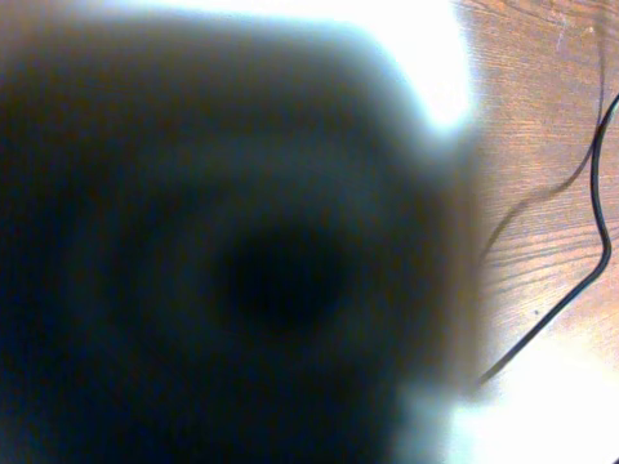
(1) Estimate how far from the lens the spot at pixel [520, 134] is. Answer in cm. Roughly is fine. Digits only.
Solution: 26
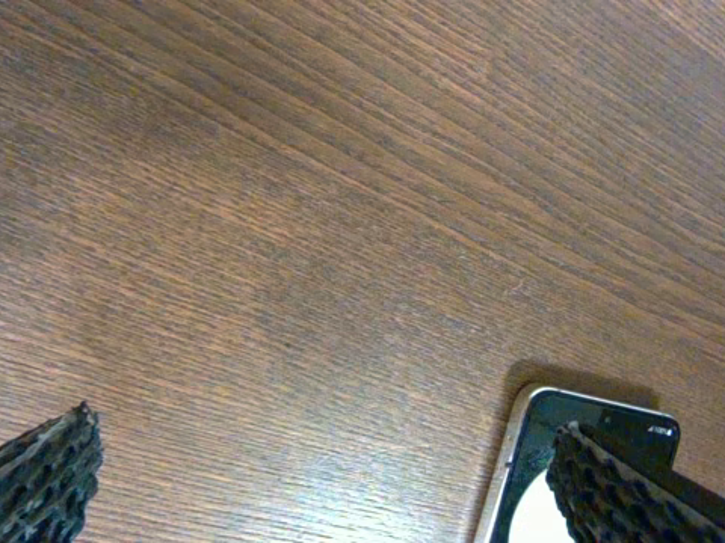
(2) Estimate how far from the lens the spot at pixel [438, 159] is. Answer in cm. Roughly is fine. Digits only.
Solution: 16
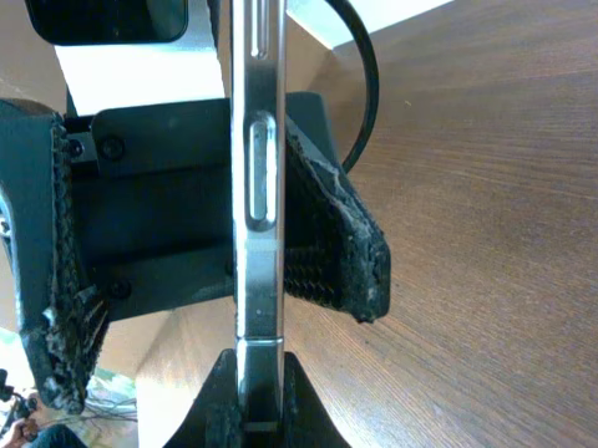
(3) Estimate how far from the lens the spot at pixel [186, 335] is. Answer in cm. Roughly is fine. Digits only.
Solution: 70
